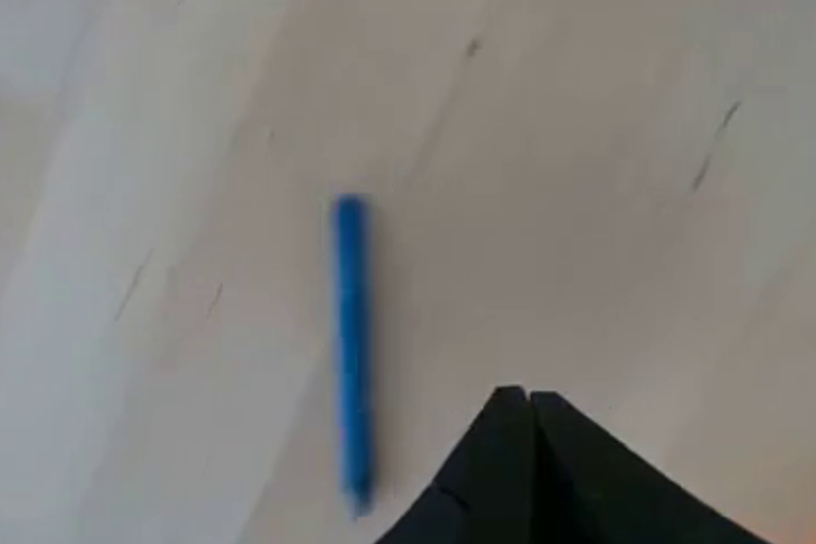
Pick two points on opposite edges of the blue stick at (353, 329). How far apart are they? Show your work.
Physical size ≈ 8.7 cm
Edges: (349, 194), (360, 515)
Size in the image = √((360 - 349)² + (515 - 194)²) = 321 px
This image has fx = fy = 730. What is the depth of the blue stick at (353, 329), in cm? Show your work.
Depth = focal length · physical size / size in the image = 730 · 8.7 / 321 = 19.8 cm
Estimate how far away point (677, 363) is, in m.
0.182
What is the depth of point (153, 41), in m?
0.193
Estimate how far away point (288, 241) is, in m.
0.194
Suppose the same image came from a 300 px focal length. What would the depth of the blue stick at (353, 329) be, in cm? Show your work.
Depth = focal length · physical size / size in the image = 300 · 8.7 / 321 = 8.1 cm
